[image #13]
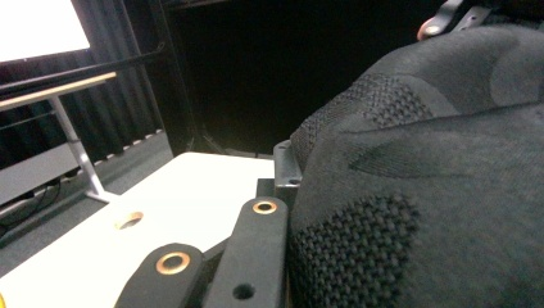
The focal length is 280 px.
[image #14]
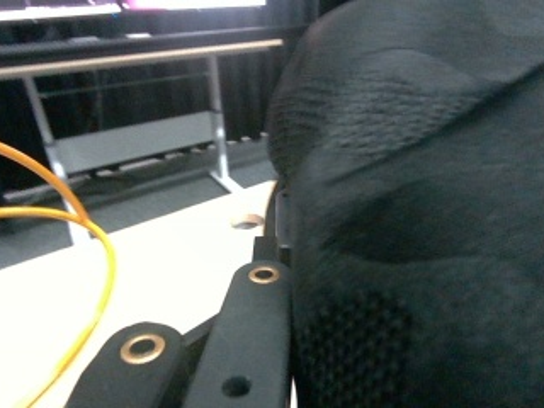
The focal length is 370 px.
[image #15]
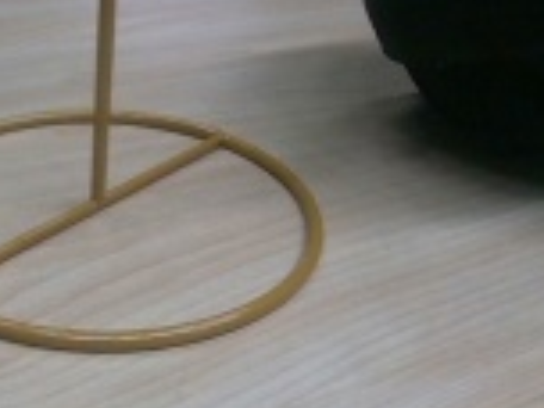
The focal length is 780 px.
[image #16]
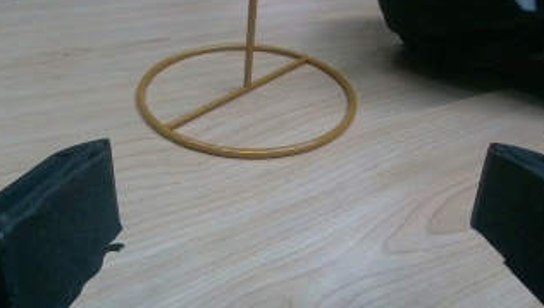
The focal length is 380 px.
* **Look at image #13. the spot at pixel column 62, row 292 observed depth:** 36.2 centimetres.
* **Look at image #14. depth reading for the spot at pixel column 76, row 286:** 42.4 centimetres.
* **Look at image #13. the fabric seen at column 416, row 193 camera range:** 5.4 centimetres.
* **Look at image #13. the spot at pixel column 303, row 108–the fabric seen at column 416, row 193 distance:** 90.5 centimetres.
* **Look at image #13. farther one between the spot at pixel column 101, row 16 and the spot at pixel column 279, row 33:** The spot at pixel column 101, row 16.
